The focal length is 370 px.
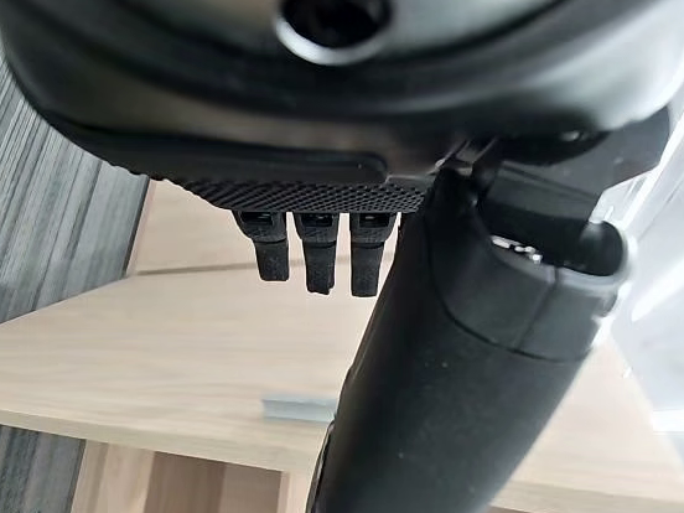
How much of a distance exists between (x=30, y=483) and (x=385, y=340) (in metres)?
0.80

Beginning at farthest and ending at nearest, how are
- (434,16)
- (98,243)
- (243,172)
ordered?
(98,243), (243,172), (434,16)

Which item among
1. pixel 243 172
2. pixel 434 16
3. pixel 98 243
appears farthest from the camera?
pixel 98 243

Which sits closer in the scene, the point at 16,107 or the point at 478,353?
the point at 478,353

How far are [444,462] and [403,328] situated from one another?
2.5 cm

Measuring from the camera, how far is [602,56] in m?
0.04

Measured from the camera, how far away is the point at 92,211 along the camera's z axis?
0.74m

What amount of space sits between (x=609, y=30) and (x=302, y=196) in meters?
0.06

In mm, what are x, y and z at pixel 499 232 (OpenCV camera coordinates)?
(23, -4, 55)

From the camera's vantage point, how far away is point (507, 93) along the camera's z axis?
0.154ft

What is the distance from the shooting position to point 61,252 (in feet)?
2.24

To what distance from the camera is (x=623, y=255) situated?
5.2 cm

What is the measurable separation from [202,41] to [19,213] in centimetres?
76.8

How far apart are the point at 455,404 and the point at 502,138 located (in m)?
0.04

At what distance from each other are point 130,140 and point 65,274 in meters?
0.78

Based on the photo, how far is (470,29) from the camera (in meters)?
0.04

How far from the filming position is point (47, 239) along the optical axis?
664 mm

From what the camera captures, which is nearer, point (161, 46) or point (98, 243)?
point (161, 46)

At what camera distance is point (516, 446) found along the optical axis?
5.9 centimetres

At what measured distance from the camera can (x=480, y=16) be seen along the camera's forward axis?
4.1cm

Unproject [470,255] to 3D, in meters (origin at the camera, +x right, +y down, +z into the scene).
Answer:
(0.018, 0.000, 0.051)

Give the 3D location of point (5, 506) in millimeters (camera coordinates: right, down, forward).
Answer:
(-506, 375, 553)

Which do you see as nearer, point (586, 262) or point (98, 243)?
point (586, 262)
